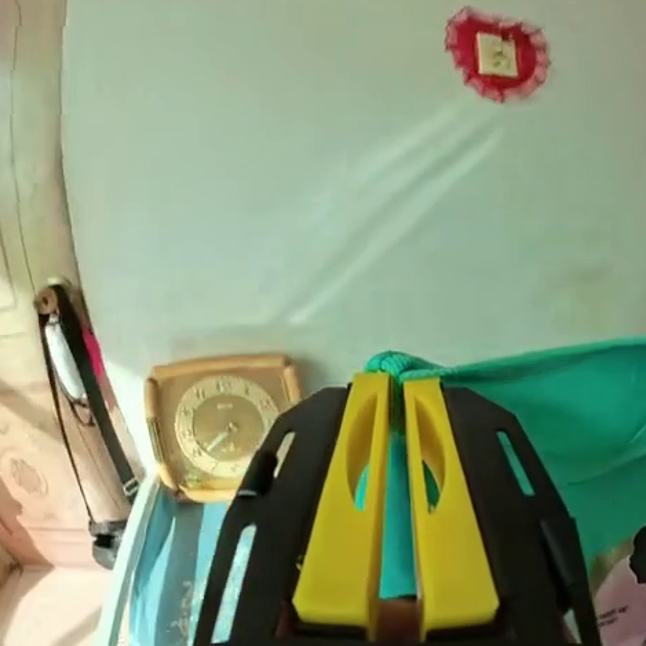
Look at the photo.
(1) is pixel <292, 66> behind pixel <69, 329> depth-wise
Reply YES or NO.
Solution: NO.
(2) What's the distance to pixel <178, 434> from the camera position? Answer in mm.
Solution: 913
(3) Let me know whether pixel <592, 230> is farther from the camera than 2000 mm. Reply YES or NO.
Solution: NO.
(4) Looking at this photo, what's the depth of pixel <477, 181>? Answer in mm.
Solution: 844
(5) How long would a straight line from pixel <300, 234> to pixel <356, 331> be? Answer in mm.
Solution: 262
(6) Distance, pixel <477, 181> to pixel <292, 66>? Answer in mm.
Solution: 487
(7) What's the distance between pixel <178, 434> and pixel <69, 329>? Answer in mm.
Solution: 382
